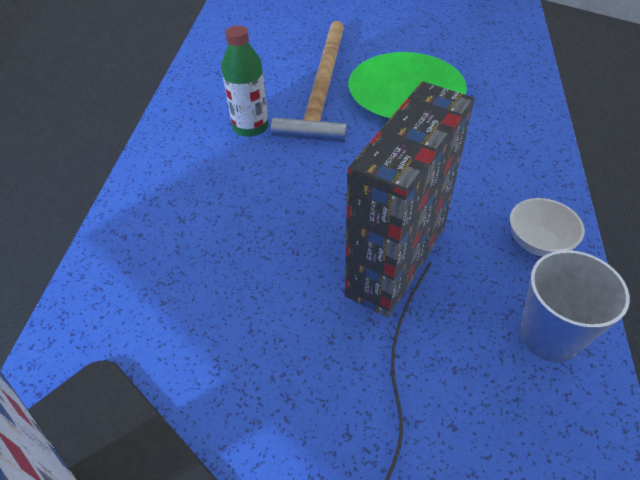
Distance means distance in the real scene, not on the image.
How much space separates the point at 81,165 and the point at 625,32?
7.754ft

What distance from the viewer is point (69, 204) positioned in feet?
5.920

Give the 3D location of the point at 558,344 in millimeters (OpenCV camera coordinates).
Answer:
(235, 103, 532)

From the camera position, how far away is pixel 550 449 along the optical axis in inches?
20.13

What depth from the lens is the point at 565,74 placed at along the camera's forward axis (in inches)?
87.40

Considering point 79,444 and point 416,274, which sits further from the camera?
point 416,274

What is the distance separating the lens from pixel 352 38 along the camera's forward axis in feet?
3.252

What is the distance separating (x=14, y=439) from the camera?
12.16 inches

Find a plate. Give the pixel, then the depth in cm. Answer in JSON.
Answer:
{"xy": [398, 79], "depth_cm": 89.8}

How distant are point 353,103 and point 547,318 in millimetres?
487

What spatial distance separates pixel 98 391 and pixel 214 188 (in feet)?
1.019

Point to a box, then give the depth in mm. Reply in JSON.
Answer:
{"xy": [402, 194], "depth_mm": 458}

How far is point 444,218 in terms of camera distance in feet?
2.156

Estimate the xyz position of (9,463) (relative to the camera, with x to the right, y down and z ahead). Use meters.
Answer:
(-0.147, 0.105, 0.255)

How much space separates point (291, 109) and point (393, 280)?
41.3cm

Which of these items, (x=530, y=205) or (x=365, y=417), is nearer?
(x=365, y=417)

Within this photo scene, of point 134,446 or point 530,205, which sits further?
point 530,205

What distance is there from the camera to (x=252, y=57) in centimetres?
73.5

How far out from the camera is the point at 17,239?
171.0 centimetres
